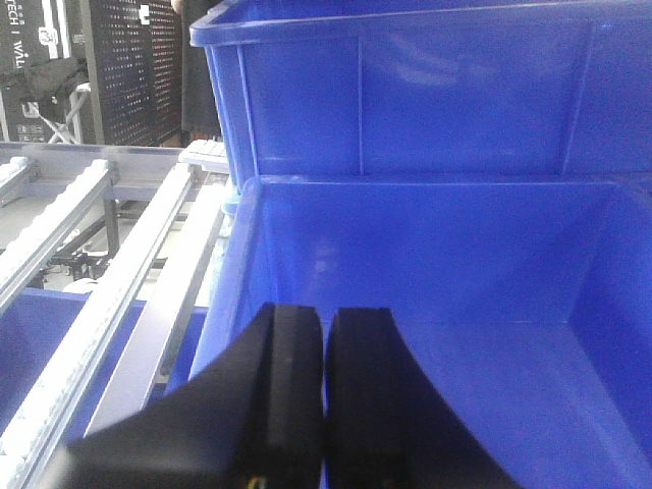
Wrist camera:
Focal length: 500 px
Input: Which object has the greater depth, pixel <466, 289> or pixel <546, 437>?
Output: pixel <466, 289>
Input: What's the z-distance of pixel <128, 75> from the camera? I need it in mm. Just the number.
Output: 1957
Input: What's the straight distance from pixel <144, 110> over to pixel <637, 247>? I need it in mm. Just the number.
Output: 1999
Input: Can you tell how far pixel <144, 110> is from the camera? I need it in mm. Just the number.
Output: 2094
